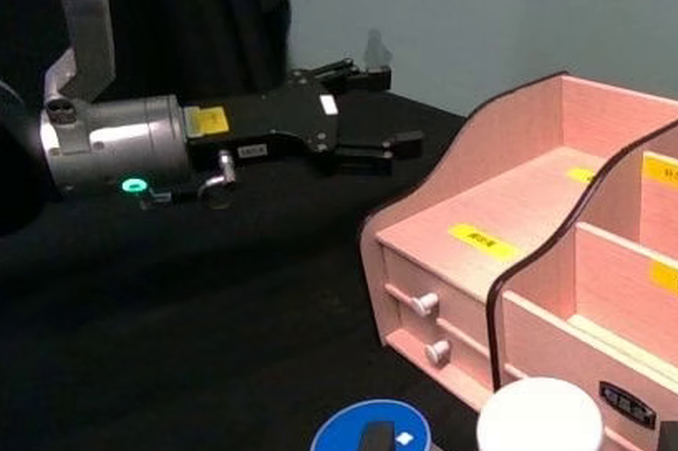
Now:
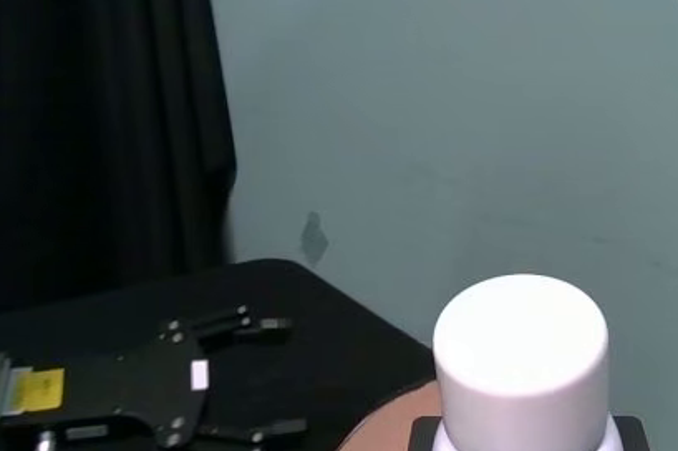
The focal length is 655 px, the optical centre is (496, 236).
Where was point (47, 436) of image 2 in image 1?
[224, 153]
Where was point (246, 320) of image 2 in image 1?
[353, 69]
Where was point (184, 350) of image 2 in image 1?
[312, 89]
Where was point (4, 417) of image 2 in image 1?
[190, 138]
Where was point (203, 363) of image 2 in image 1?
[329, 97]
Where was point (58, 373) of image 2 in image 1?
[219, 110]
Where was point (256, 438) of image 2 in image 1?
[385, 144]
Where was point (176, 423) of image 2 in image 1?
[321, 136]
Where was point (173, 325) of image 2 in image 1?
[297, 73]
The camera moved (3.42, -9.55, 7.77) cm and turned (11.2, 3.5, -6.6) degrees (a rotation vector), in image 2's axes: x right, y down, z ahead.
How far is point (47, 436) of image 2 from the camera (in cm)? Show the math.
In image 1: (224, 153)
Lens distortion: small
Corrected for the turn = (224, 153) rotated by (-11.2, -3.5, 6.6) degrees = (183, 247)
Disparity in y = 247 − 436 = -189 px
Pixels from centre = 247 − 236 = 11 px
Depth = (focal length × move down − pixels from centre × move ahead) ÷ disparity = (655 × (-9.55) − 11 × 7.77) ÷ (-189) = (-6255.25 − 85.47) ÷ (-189) = -6340.72 ÷ (-189) = 33.5 cm
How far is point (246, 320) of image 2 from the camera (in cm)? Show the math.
In image 1: (353, 69)
Lens distortion: small
Corrected for the turn = (353, 69) rotated by (-11.2, -3.5, 6.6) degrees = (328, 182)
Disparity in y = 182 − 320 = -138 px
Pixels from centre = 182 − 236 = -54 px
Depth = (focal length × move down − pixels from centre × move ahead) ÷ disparity = (655 × (-9.55) − (-54) × 7.77) ÷ (-138) = (-6255.25 − (-419.58)) ÷ (-138) = -5835.67 ÷ (-138) = 42.3 cm
